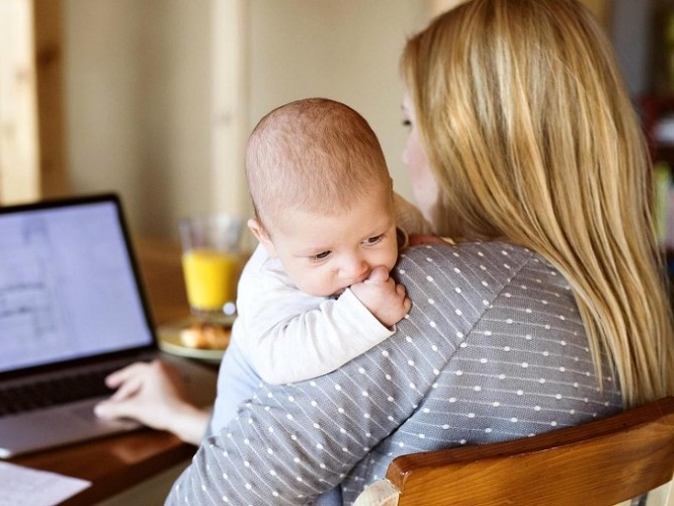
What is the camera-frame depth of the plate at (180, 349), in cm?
155.8
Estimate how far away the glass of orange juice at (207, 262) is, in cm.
170.9
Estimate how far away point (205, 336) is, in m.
1.562
